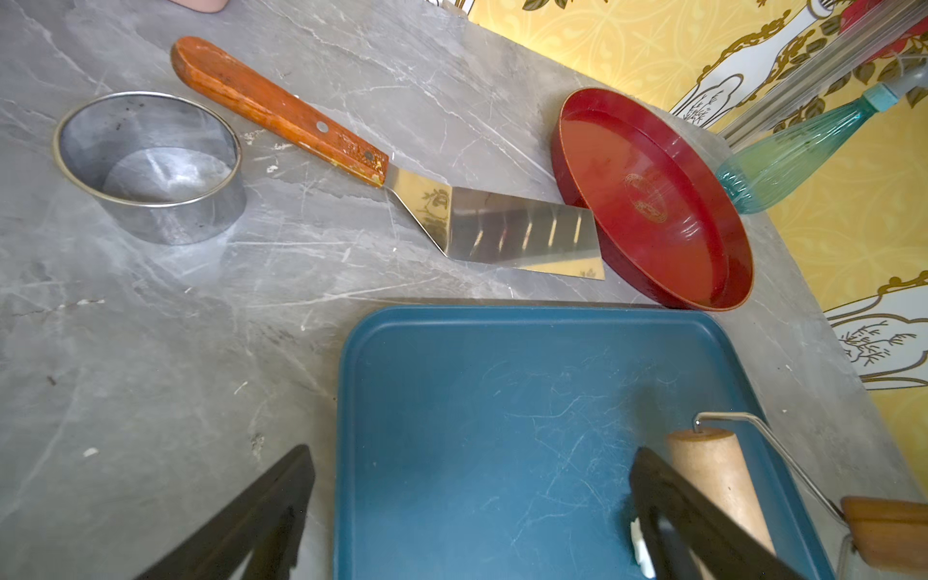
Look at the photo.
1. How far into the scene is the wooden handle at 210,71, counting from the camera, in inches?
It's 6.5 in away.
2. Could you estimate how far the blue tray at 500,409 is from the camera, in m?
It's 0.215 m away.
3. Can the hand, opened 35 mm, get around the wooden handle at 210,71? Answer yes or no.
Yes.
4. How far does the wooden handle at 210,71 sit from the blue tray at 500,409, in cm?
About 24.2 cm, straight-line.
